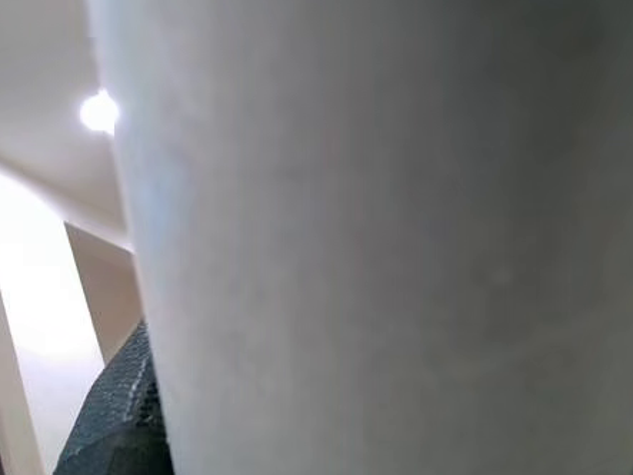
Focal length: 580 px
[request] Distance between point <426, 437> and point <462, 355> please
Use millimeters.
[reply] 10 millimeters
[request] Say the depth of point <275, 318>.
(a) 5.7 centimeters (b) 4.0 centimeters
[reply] a
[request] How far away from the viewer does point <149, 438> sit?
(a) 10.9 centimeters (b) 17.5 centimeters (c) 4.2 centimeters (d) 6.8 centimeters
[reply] d
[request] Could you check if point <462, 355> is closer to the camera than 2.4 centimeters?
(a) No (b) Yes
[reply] a
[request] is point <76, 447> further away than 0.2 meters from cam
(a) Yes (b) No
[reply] b
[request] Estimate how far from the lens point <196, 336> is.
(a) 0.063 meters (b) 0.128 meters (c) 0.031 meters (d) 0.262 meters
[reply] a
